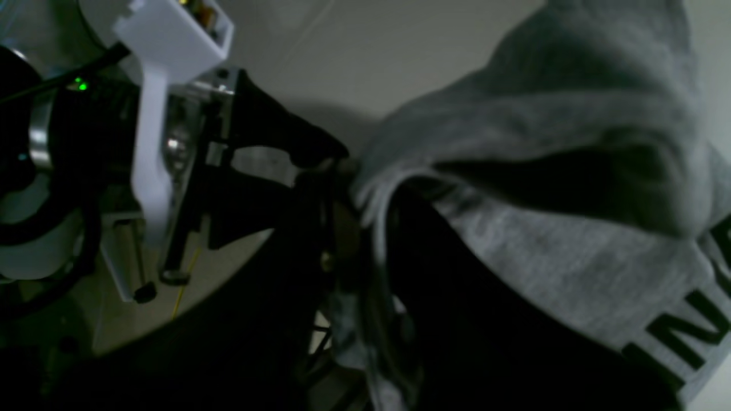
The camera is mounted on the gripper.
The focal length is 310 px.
For the spot at pixel column 86, row 325 and the fabric at column 366, row 193, whose distance to the camera is larger? the spot at pixel column 86, row 325
The spot at pixel column 120, row 317 vs the spot at pixel column 721, row 17: how much deeper into the scene is the first, in inches? 44.8 inches
please estimate depth for the spot at pixel column 166, row 301
Use inches. 50.0 inches
